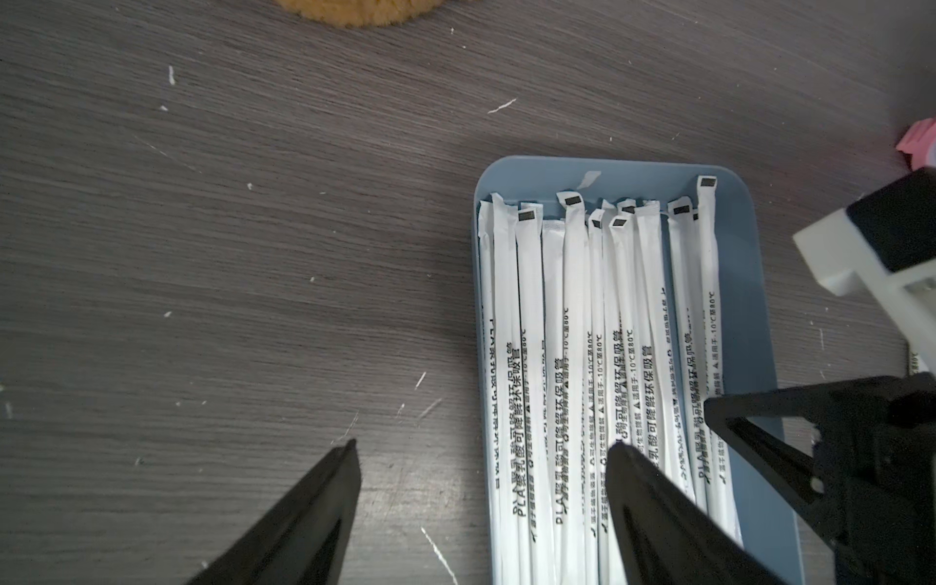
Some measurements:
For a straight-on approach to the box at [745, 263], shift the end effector 18 centimeters to the right and 0 centimeters up.
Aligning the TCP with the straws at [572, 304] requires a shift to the right.
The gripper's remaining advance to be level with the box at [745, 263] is 14 centimeters.
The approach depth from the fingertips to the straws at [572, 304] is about 12 centimeters.
